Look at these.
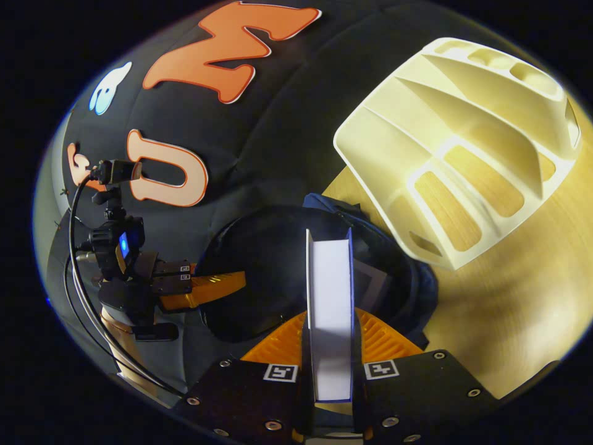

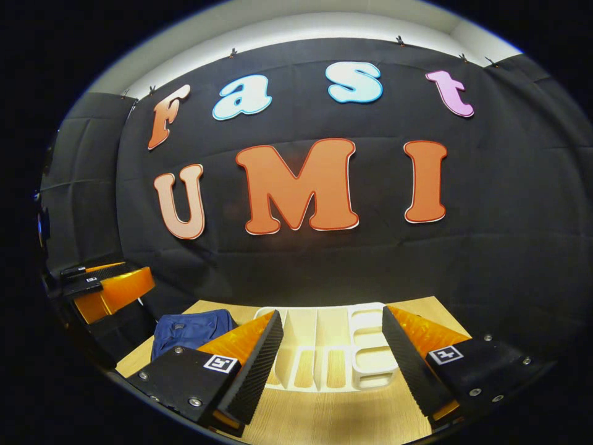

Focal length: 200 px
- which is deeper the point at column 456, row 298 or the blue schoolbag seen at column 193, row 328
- The point at column 456, row 298.
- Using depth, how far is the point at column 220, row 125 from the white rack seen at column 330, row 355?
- 89.9 cm.
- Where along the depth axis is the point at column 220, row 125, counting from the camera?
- 57.1 cm.
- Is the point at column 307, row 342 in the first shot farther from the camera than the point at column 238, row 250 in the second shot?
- No.
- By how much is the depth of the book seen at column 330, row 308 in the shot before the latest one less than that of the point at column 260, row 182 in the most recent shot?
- 48.2 cm.
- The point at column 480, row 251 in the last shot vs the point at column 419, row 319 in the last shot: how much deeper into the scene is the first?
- 48.3 cm.
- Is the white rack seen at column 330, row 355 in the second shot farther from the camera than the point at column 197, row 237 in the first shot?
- No.
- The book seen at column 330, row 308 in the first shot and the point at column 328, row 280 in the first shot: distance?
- 2.1 cm.
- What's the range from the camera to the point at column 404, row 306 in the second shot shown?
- 63.7 cm.
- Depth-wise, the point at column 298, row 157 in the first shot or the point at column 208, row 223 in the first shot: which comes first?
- The point at column 298, row 157 in the first shot.
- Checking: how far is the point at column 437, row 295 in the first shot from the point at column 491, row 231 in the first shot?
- 13.7 cm.
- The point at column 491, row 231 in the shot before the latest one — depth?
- 17.4 cm.
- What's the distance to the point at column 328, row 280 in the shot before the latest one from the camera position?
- 12.3 cm.
